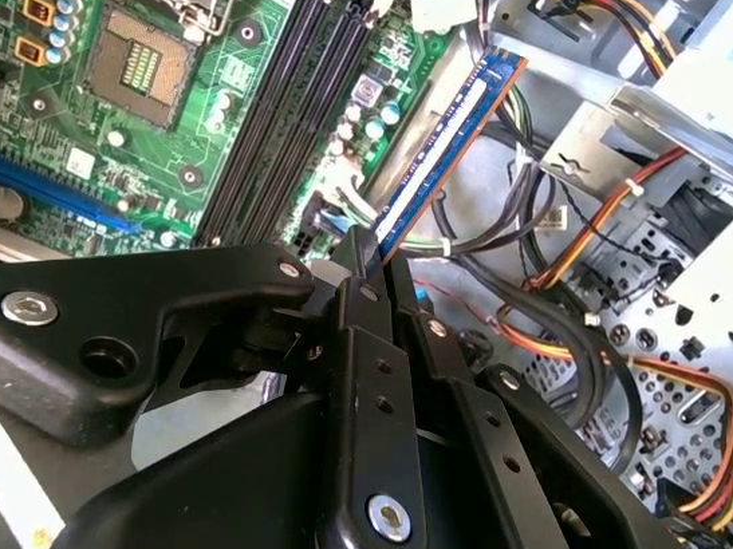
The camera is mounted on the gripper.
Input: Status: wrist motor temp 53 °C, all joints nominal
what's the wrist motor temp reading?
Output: 53 °C
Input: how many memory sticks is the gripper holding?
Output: It's holding one memory stick.
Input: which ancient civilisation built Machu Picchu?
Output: The Inca
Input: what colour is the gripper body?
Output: The gripper is black.
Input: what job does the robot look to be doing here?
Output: It seems to be installing or removing a memory module in an open computer.
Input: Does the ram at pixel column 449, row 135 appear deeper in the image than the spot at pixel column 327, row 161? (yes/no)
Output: no
